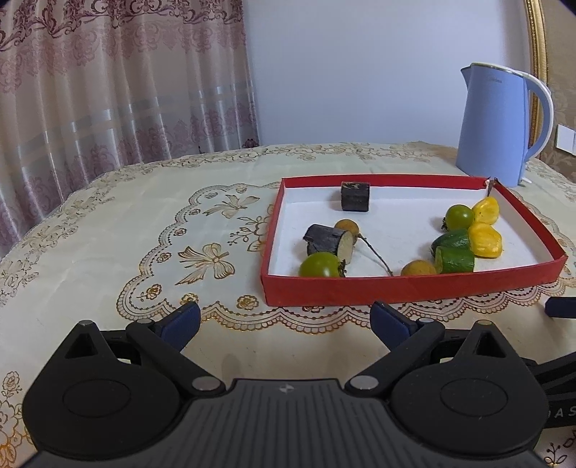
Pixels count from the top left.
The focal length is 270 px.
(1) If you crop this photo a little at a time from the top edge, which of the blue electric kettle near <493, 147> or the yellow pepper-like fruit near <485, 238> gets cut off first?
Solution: the blue electric kettle
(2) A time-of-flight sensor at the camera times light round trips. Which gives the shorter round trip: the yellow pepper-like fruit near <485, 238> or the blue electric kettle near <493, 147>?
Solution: the yellow pepper-like fruit
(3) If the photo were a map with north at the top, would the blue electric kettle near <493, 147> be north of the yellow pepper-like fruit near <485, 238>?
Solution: yes
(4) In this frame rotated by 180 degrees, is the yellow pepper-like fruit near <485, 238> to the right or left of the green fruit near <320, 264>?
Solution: left
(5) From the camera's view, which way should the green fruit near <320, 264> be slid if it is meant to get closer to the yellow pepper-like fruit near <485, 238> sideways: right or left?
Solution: right
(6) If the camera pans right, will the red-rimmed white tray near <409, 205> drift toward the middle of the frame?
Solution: yes
